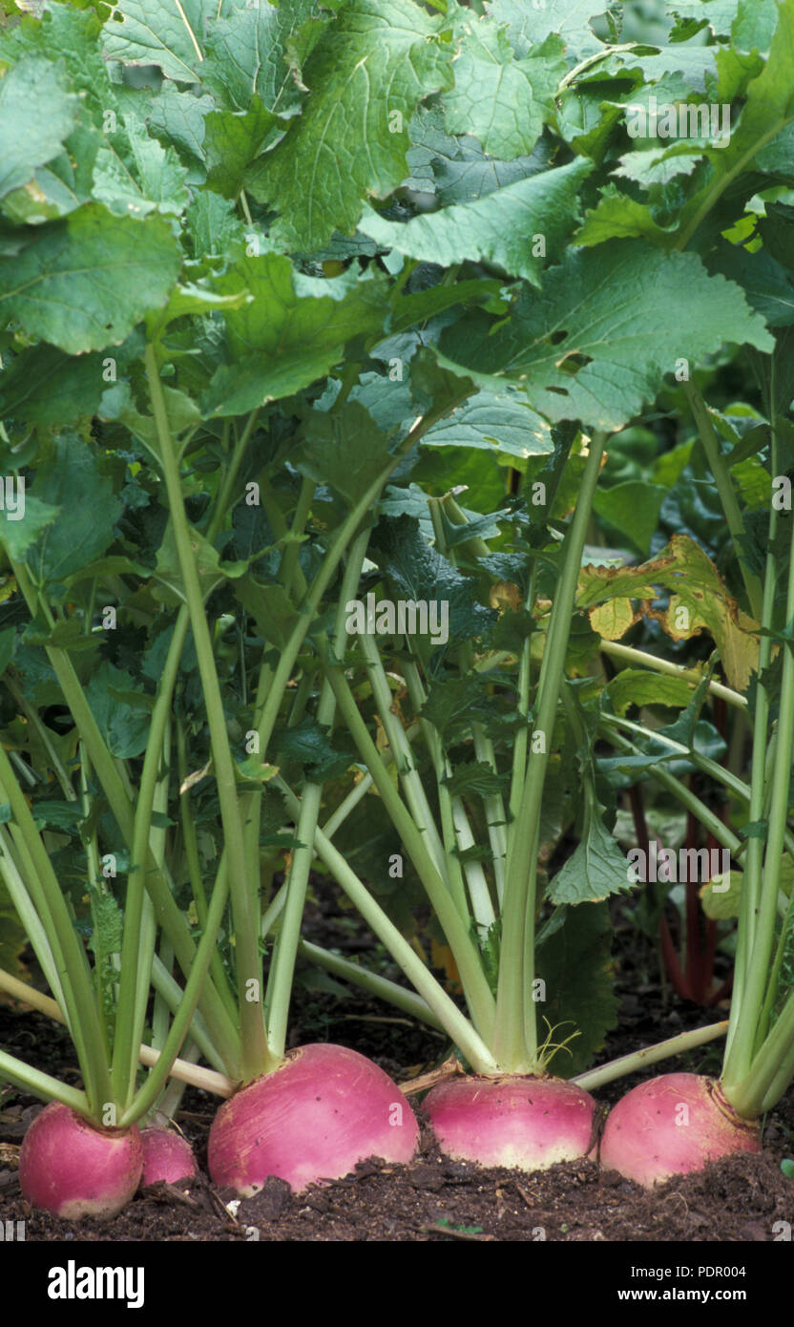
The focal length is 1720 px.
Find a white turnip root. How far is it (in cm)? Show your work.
Location: (511, 1120)
Edges: (427, 1115), (593, 1125)
Size in pixels = √((593 - 427)² + (1125 - 1115)²) = 166 px
Real size ≈ 7.4 cm
Distance = focal length × real size / size in pixels = 1720 × 7.4 / 166 = 76.7 cm
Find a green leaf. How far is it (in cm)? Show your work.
Location: (605, 332)
Edges: (443, 361), (745, 303)
Size in pixels = √((745 - 443)² + (361 - 303)²) = 308 px
Real size ≈ 12.7 cm
Distance = focal length × real size / size in pixels = 1720 × 12.7 / 308 = 70.9 cm
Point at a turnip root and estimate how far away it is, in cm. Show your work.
Location: (309, 1122)
Edges: (208, 1150), (405, 1098)
Size in pixels = √((405 - 208)² + (1150 - 1098)²) = 204 px
Real size ≈ 8.9 cm
Distance = focal length × real size / size in pixels = 1720 × 8.9 / 204 = 75.0 cm
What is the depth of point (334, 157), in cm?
72.5
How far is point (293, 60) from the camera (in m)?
0.743
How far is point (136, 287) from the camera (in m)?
0.654
